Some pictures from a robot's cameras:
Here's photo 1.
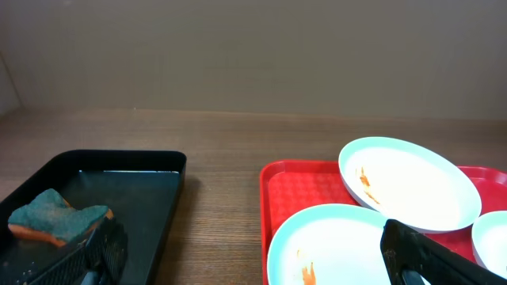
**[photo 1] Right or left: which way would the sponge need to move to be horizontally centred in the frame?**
Right

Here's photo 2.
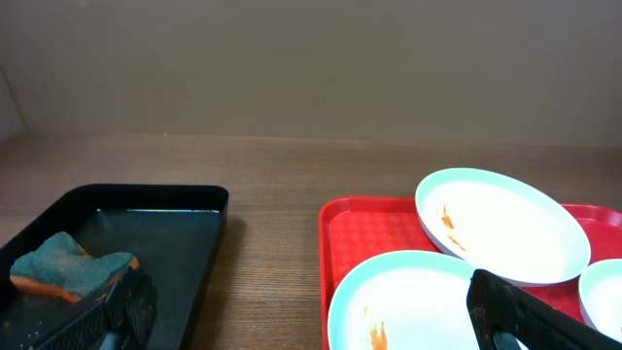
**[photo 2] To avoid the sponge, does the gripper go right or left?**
Right

